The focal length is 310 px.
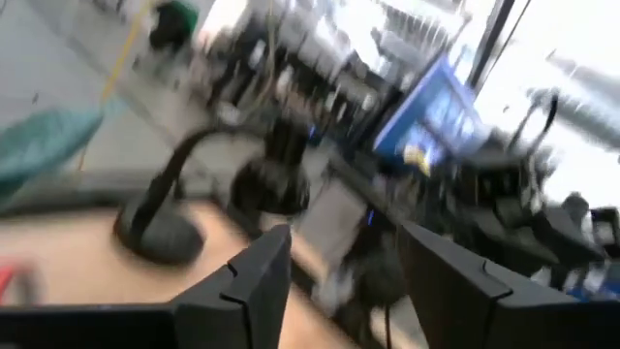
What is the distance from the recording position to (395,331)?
67.7 centimetres

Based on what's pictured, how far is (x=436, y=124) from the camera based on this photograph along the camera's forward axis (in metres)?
1.289

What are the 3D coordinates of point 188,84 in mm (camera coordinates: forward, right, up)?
(4511, -1788, 1341)

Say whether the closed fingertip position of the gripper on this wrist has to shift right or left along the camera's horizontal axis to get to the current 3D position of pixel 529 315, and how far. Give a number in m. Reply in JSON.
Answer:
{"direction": "right", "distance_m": 0.024}

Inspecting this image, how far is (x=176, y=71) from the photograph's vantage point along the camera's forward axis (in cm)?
443.9

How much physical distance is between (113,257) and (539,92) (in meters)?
4.684

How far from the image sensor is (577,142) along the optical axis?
3.780m

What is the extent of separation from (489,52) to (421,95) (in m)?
2.241

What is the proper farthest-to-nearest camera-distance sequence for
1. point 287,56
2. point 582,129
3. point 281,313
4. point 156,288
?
point 287,56, point 582,129, point 156,288, point 281,313

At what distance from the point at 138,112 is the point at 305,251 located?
2976 millimetres

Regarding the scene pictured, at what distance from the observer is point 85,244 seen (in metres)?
0.384

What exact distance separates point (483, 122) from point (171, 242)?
1.478m

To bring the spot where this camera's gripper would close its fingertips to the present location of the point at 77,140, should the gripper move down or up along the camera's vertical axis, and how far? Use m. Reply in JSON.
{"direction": "up", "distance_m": 0.047}

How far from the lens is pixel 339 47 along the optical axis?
15.490 feet

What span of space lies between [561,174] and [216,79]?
468.3cm

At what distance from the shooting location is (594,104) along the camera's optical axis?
11.603 ft

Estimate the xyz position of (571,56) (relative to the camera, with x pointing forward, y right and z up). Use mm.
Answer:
(3397, 2833, 1325)

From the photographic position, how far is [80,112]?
0.235m

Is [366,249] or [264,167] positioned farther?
[366,249]

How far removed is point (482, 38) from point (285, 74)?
274.8cm

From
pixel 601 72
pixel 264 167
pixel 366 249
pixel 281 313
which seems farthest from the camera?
pixel 601 72

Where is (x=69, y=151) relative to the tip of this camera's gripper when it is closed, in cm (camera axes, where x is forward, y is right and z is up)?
(11.8, -18.8, 3.8)

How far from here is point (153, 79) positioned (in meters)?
4.178

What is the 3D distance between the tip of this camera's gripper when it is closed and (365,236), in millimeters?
1055

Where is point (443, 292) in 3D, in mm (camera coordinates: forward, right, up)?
(75, 32, -28)

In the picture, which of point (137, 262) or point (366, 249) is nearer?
point (137, 262)

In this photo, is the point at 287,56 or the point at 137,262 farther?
the point at 287,56
